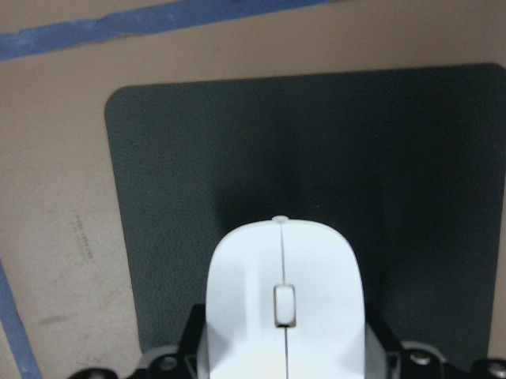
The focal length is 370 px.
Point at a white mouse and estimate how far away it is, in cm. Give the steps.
Location: (285, 317)
Opposite edges: (206, 297), (362, 297)
Size in pixels = 362 - 206 = 156 px
Actual size ≈ 5.4 cm
Depth = focal length * actual size / size in pixels = 370 * 5.4 / 156 = 12.8 cm
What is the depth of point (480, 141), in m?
0.151
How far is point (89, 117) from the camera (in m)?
0.148
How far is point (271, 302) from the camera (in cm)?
12.6
